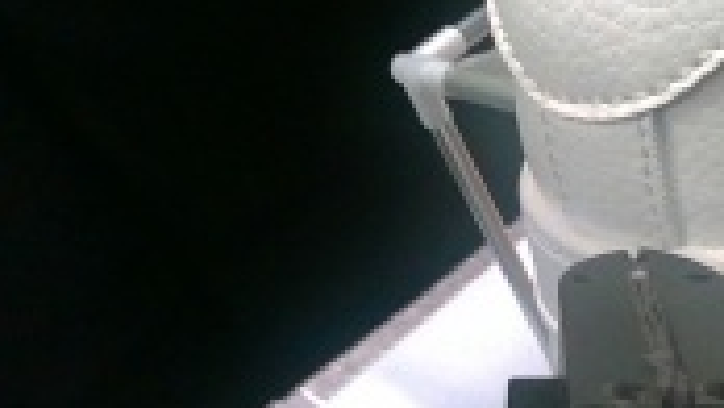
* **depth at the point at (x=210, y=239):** 1.3 m.
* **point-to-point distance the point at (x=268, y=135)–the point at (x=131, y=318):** 0.3 m.
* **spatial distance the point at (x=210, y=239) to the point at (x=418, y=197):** 0.3 m.
